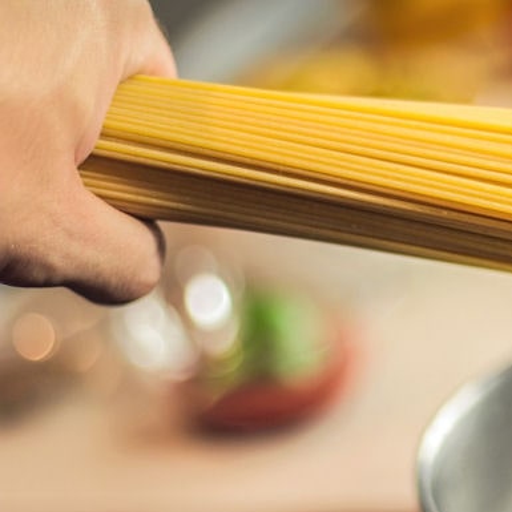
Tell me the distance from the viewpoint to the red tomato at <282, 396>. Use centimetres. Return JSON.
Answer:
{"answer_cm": 79.4}
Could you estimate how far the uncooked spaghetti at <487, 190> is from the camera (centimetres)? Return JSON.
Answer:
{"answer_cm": 44.7}
